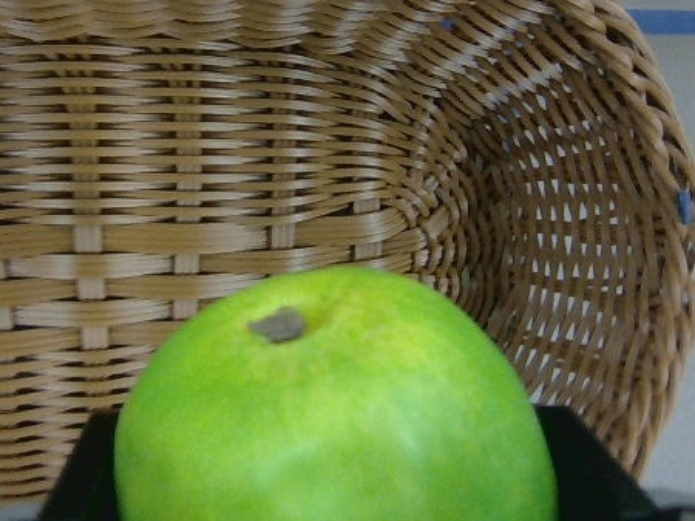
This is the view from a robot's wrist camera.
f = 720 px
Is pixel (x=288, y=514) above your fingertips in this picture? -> no
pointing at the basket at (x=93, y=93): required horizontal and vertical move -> left by 2.8 inches, then up by 2.9 inches
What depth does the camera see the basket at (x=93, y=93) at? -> 9.4 inches
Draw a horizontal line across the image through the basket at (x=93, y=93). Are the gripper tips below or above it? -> below
